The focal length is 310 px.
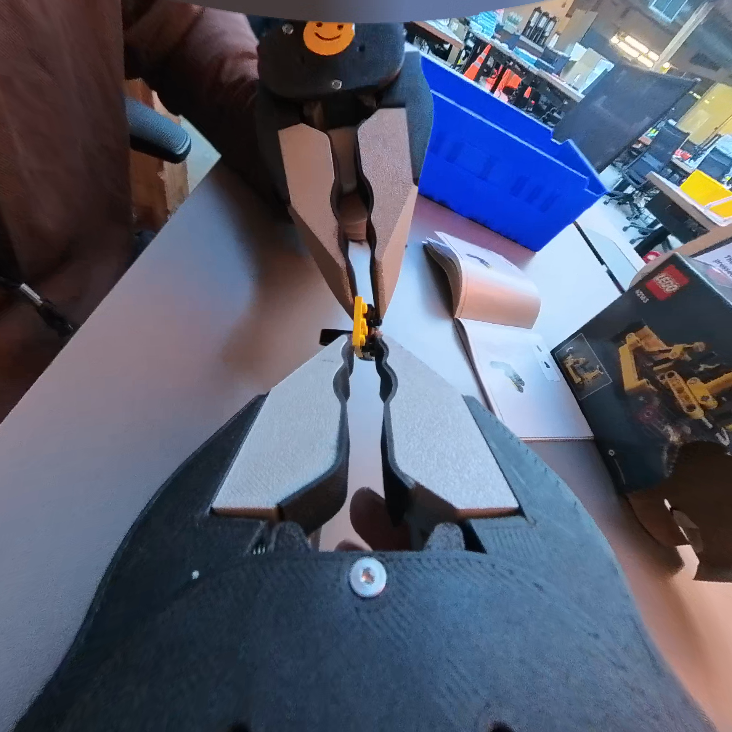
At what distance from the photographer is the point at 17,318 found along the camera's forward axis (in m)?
0.191

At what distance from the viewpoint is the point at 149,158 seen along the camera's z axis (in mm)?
847

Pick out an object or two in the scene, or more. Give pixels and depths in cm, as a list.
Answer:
- open instruction booklet [515, 376]: 26.8 cm
- yellow plate [359, 328]: 13.6 cm
- blue bin [495, 166]: 37.4 cm
- brown sleeve [59, 158]: 19.4 cm

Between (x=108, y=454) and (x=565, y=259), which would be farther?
(x=565, y=259)

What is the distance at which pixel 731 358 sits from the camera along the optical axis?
0.186m

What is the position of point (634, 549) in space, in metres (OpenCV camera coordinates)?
(0.185, 0.127, 0.212)

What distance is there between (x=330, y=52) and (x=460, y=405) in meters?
0.183

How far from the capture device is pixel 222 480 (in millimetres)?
69

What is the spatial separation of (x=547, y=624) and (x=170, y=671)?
52 millimetres

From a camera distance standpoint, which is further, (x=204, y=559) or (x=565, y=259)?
(x=565, y=259)

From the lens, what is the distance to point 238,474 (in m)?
0.071

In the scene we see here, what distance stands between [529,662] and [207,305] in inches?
8.55

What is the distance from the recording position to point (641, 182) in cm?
419.6

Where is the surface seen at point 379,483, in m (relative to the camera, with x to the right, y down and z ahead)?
(0.007, 0.066, 0.174)

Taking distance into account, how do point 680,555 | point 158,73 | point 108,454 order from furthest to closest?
point 158,73 > point 680,555 > point 108,454

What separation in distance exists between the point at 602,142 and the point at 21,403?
1.738 metres

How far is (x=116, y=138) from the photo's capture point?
0.237m

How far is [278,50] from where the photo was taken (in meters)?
0.154
